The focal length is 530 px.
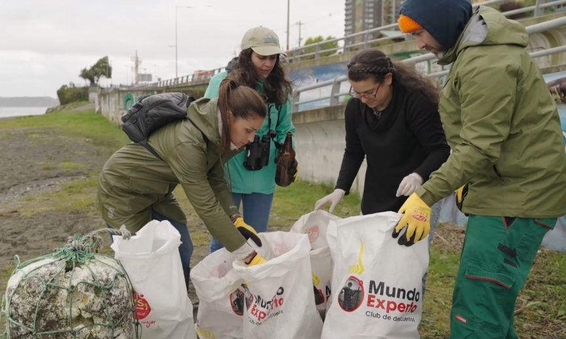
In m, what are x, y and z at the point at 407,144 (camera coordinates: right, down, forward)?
(0.66, -0.13, 2.76)

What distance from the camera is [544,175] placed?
2.04 m

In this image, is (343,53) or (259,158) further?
(343,53)

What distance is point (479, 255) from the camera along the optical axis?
213 centimetres

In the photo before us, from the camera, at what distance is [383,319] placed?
2.42 metres

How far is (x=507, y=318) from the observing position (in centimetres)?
218

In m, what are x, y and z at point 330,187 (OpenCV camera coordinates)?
(0.73, 0.28, 8.13)

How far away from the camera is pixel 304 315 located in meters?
2.66

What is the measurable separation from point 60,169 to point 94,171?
0.84 metres

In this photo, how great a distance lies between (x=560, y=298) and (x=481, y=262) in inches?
84.6

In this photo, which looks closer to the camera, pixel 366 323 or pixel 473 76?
pixel 473 76

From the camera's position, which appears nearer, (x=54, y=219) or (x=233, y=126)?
(x=233, y=126)

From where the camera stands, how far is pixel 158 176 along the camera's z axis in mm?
2793

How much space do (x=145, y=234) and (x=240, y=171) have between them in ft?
2.74

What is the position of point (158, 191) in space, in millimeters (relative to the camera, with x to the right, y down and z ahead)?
(-674, 118, 2854)

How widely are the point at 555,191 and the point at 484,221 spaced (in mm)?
293

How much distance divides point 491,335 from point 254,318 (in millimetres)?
1116

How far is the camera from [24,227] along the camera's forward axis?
6.39 m

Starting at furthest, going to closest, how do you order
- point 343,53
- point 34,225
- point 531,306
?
point 343,53 > point 34,225 > point 531,306

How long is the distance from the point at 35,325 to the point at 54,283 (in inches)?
6.7

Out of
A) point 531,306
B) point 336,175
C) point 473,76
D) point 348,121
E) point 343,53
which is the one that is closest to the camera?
point 473,76

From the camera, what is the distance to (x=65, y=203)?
7809 mm

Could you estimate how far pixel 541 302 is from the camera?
3727 millimetres
